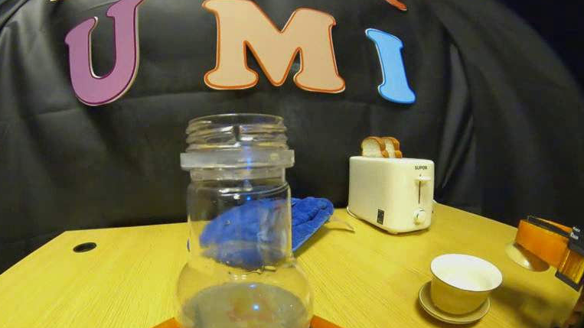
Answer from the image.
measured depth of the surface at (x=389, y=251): 35.7 centimeters
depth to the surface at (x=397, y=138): 63.9 centimeters
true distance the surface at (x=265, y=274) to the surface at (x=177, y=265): 29.9 centimeters
